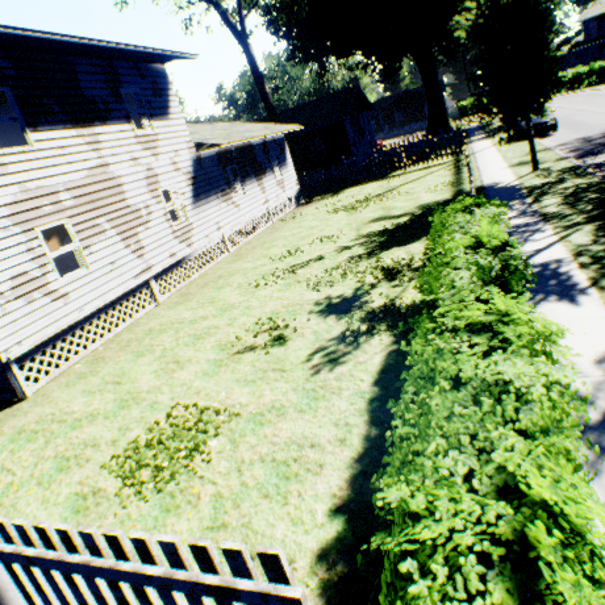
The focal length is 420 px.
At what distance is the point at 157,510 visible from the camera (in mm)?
5511

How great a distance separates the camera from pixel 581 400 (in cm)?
250

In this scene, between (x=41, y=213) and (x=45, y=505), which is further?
(x=41, y=213)

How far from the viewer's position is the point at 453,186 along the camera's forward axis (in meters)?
17.8

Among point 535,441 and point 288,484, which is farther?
point 288,484

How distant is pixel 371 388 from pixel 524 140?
2288 cm

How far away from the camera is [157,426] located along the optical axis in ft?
23.3

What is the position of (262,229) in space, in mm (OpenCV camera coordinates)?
(-2074, -3854, 21506)

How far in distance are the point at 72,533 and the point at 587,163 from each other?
58.3ft

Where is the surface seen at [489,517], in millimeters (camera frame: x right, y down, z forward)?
(936, 1057, 2230)

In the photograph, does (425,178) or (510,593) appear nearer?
(510,593)

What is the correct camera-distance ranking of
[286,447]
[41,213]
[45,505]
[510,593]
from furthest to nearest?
[41,213] > [45,505] > [286,447] > [510,593]

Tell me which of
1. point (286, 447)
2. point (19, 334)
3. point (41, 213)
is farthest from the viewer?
point (41, 213)

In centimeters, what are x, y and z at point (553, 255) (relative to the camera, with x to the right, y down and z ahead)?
(505, -97, 840)

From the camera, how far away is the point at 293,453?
5686 mm

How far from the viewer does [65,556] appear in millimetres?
3309

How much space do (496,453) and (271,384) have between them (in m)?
5.17

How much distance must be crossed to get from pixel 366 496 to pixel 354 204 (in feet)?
56.3

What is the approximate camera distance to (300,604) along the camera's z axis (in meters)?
2.53

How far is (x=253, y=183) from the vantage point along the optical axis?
69.1 ft

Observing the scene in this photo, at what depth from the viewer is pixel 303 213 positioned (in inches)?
898

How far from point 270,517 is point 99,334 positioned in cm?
912

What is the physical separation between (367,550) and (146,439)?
412 centimetres
